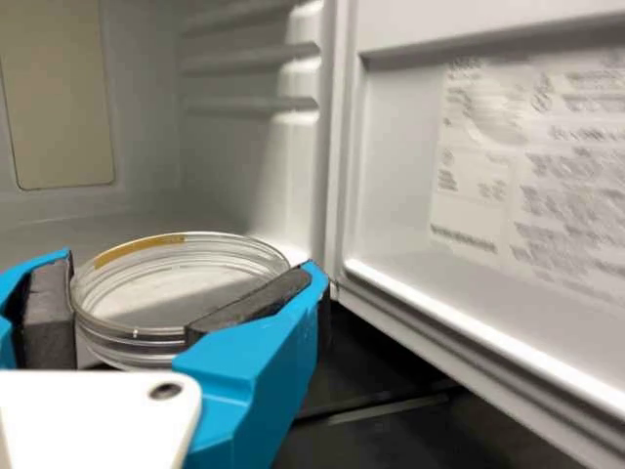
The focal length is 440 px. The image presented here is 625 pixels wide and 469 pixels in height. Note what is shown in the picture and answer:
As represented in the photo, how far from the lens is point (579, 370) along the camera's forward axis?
0.219 metres

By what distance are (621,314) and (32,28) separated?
0.560 meters

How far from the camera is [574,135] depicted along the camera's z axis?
20.6 cm

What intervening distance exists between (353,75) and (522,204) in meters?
0.165

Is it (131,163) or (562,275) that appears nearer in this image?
(562,275)

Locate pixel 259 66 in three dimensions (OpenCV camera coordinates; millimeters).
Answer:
(-49, -163, 438)

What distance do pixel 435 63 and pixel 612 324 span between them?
0.174 m

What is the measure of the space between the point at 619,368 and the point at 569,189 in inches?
3.38

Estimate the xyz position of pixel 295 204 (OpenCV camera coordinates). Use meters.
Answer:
(-0.013, -0.026, 0.430)

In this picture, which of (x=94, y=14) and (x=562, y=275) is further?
(x=94, y=14)

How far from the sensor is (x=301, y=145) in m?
0.408

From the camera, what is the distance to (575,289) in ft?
0.707

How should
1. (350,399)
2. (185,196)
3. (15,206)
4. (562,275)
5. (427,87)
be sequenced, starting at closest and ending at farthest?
(562,275)
(427,87)
(350,399)
(15,206)
(185,196)

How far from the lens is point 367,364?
1.246 ft

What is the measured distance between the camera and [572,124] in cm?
20.7

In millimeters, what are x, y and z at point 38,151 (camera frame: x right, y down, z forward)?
(-299, -88, 488)

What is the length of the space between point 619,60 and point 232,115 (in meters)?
0.385

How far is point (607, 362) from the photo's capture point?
8.12 inches

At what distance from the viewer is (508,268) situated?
9.79 inches

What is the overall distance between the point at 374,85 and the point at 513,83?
11.7cm

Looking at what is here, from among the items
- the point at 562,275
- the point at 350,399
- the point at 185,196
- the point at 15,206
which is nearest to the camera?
the point at 562,275

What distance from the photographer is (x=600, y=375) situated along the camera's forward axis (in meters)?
0.210
